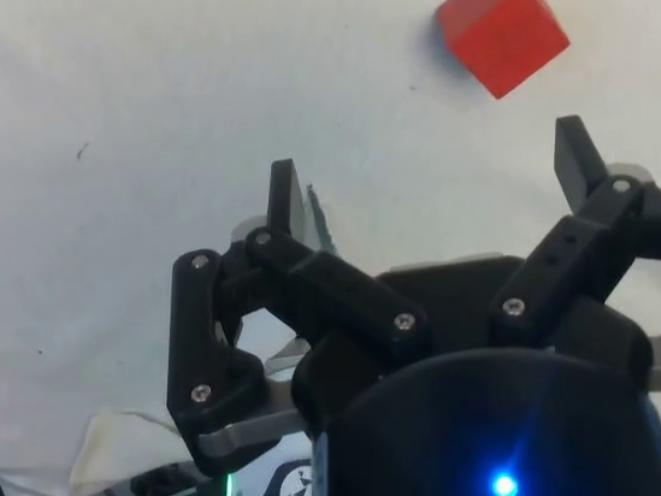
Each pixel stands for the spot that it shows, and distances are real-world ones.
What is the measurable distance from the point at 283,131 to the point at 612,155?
228mm

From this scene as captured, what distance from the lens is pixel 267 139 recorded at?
496 millimetres

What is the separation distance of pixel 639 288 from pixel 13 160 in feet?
1.577

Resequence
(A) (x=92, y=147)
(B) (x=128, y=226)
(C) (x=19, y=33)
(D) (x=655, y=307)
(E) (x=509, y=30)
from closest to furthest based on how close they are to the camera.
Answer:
(E) (x=509, y=30)
(C) (x=19, y=33)
(A) (x=92, y=147)
(B) (x=128, y=226)
(D) (x=655, y=307)

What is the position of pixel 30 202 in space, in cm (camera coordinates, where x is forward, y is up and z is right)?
(52.7, 3.2, -21.3)

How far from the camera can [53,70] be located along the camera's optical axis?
463 millimetres

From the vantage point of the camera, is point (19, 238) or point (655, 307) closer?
point (19, 238)

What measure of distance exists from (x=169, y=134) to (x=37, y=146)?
3.50 inches

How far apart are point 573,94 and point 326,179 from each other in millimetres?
173

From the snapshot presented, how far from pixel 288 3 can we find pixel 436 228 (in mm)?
199

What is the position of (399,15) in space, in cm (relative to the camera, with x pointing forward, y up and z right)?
(44.3, 14.0, 4.1)

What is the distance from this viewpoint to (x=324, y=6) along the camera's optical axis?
439mm

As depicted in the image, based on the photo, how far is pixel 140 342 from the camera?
2.040 feet

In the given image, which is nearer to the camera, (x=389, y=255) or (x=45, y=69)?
(x=45, y=69)

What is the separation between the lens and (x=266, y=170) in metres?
0.512

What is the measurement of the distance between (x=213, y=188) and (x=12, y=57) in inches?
5.87

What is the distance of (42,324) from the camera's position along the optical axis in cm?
60.5

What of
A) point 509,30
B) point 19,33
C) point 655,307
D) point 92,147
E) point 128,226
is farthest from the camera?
point 655,307

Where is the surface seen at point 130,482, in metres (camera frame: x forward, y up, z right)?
(0.739, -0.235, -0.201)

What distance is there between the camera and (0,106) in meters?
0.478

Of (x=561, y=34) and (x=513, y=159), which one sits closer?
(x=561, y=34)

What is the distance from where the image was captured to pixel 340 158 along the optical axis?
19.94 inches

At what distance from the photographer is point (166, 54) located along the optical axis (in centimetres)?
45.7
